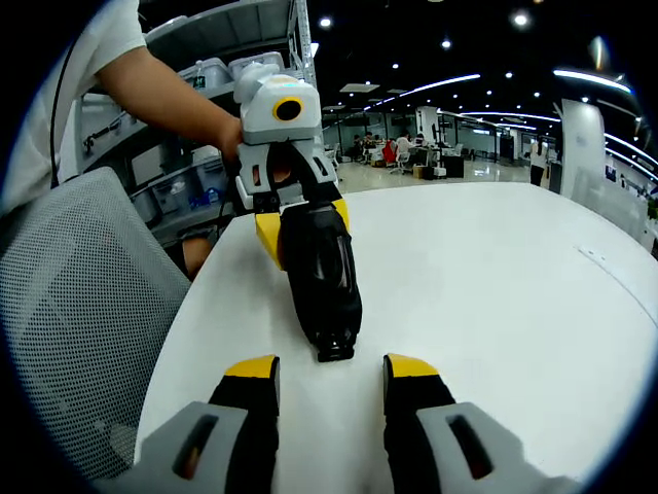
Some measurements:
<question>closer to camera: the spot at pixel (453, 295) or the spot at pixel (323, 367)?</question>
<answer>The spot at pixel (323, 367) sits closer.</answer>
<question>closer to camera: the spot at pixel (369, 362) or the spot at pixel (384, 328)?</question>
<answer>The spot at pixel (369, 362) sits closer.</answer>
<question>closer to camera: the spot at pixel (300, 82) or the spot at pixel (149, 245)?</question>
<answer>The spot at pixel (300, 82) sits closer.</answer>
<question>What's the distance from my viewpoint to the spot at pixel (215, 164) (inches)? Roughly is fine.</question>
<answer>39 in or so.</answer>
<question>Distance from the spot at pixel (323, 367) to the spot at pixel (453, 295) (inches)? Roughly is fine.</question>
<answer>Close to 5 in.</answer>
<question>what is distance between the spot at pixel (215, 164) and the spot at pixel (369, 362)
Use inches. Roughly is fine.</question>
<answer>49 in or so.</answer>
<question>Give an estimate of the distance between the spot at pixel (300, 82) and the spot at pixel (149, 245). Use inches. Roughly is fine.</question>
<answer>Roughly 10 in in a straight line.</answer>
